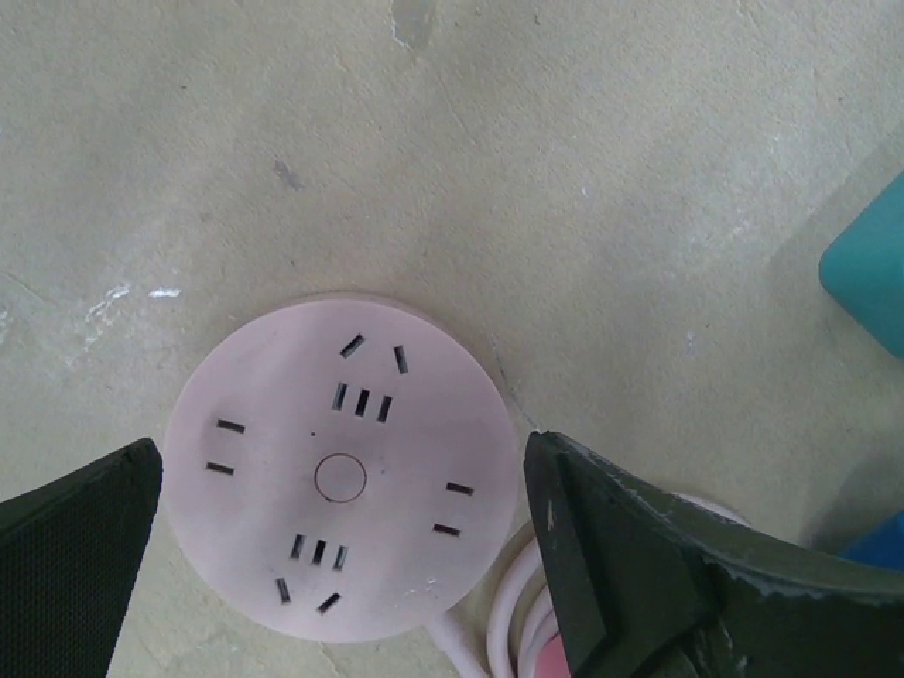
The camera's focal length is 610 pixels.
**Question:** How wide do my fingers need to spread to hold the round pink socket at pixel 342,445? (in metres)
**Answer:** The true width of the round pink socket at pixel 342,445 is 0.099 m.

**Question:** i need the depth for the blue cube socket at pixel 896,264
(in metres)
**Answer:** The blue cube socket at pixel 896,264 lies at roughly 0.163 m from the camera.

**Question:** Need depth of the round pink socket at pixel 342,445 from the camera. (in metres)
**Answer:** Seen from the camera, the round pink socket at pixel 342,445 lies at a depth of 0.167 m.

